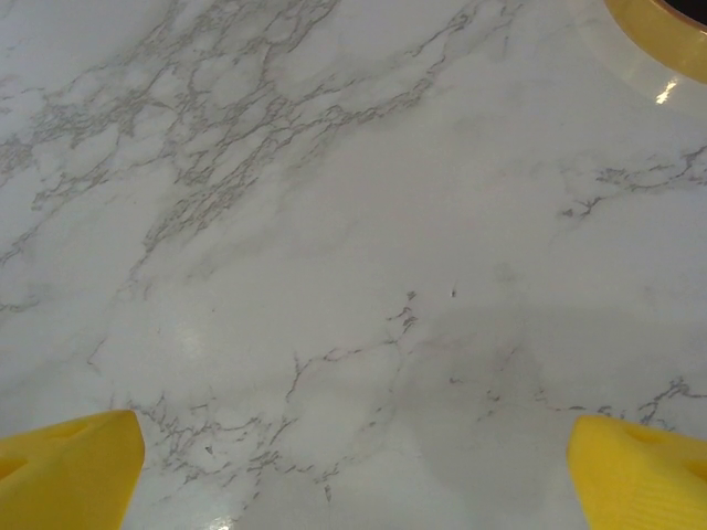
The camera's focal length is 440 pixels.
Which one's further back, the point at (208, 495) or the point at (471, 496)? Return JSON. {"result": "point at (208, 495)"}
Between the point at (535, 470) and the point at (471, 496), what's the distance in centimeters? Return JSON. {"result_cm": 2.3}
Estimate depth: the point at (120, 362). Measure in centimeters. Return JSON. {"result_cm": 20.2}
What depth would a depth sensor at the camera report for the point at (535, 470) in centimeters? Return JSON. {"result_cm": 14.3}
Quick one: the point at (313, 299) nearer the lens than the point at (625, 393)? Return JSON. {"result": false}
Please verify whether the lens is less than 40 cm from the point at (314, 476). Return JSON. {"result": true}
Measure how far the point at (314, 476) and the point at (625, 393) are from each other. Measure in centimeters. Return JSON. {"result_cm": 11.3}
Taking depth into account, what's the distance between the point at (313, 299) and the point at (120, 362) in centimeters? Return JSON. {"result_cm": 9.8}
